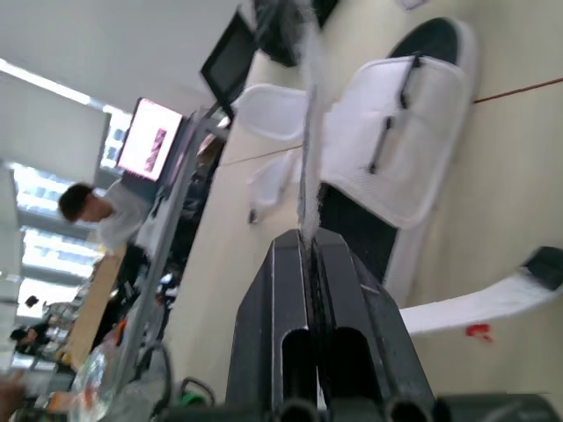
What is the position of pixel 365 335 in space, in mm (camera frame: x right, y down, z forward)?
(15, 22, 61)

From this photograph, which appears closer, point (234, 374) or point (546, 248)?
point (234, 374)

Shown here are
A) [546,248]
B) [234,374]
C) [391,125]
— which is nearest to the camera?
[234,374]

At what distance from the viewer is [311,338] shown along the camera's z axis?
63mm

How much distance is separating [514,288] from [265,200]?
281 mm

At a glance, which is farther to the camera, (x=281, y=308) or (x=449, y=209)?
(x=449, y=209)

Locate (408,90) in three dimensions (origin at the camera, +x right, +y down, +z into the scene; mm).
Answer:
(78, -77, 212)

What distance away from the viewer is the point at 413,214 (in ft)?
0.678

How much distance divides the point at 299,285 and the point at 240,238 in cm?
44.1

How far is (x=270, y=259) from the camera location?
0.079m

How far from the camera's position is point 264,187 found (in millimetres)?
401

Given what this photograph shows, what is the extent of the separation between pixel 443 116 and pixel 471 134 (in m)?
0.023

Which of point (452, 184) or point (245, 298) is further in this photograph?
point (452, 184)

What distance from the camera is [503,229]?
7.00 inches

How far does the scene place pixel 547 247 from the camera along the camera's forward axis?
15.0cm

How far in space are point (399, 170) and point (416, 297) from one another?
0.078 metres

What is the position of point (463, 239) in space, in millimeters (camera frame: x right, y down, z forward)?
(103, 15, 197)

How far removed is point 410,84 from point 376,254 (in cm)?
10.9

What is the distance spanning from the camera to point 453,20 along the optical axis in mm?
237

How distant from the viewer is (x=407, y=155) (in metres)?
0.205

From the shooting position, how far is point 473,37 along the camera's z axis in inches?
9.21

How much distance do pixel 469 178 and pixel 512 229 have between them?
0.043m

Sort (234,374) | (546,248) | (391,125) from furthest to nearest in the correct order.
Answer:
(391,125)
(546,248)
(234,374)
